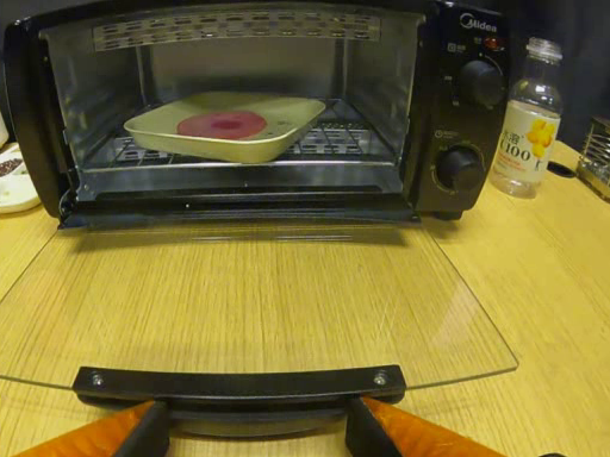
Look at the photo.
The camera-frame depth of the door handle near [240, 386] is 138 mm.
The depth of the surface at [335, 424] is 151 mm.
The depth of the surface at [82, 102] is 246 mm.
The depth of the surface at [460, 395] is 164 mm.
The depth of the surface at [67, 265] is 233 mm.
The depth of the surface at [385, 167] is 276 mm.
